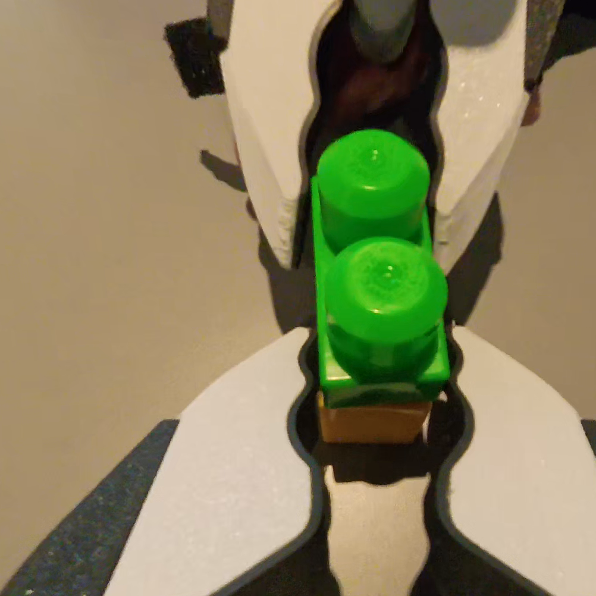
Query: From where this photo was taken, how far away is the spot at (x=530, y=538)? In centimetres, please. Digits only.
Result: 6.1
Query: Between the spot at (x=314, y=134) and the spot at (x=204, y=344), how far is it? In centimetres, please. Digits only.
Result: 8.2
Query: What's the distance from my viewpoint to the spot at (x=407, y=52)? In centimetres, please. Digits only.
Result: 18.6
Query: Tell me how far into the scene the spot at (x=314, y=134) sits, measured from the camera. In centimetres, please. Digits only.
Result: 14.8
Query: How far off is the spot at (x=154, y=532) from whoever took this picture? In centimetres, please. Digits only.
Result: 7.2
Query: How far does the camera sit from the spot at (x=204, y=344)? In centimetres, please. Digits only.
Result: 18.2
